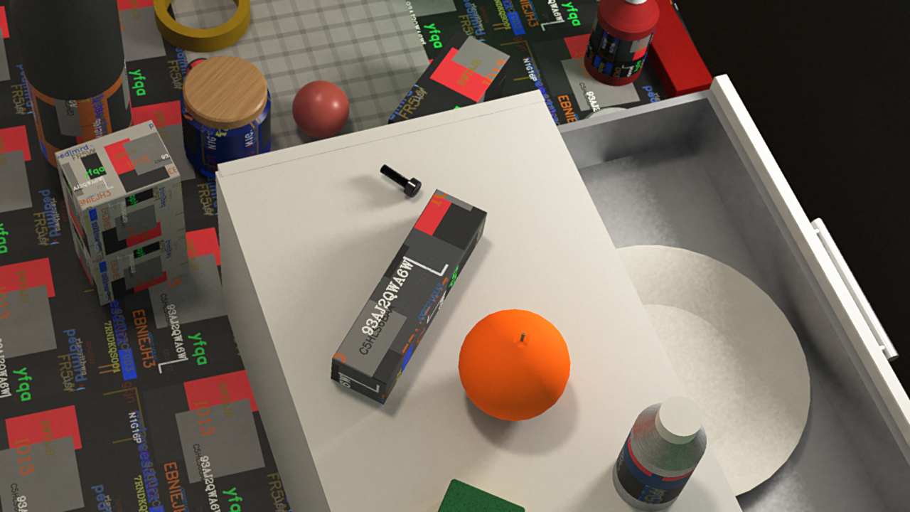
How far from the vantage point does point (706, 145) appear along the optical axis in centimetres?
135.4

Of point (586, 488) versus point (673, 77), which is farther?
point (673, 77)

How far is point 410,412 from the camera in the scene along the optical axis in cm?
110.2

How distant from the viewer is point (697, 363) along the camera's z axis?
1.257m

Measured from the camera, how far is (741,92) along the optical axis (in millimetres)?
1814

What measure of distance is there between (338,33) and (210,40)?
0.446 ft

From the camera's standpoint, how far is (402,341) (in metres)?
1.094

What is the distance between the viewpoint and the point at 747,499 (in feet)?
3.936

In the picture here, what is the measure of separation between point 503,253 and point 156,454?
362mm

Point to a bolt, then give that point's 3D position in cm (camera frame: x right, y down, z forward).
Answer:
[402, 180], at (-4.3, -6.1, 119.8)

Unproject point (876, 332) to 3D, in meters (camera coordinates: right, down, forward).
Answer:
(0.355, 0.064, 1.243)

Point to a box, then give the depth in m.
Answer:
(125, 210), 1.255 m

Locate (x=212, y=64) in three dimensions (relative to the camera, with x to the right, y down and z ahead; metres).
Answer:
(-0.228, -0.181, 1.395)

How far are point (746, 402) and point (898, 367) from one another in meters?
0.403

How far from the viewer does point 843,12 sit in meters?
1.546

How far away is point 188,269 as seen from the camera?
138.2cm

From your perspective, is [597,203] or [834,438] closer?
[834,438]

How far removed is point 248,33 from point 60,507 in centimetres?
54.4

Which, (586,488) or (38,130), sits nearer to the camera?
(586,488)
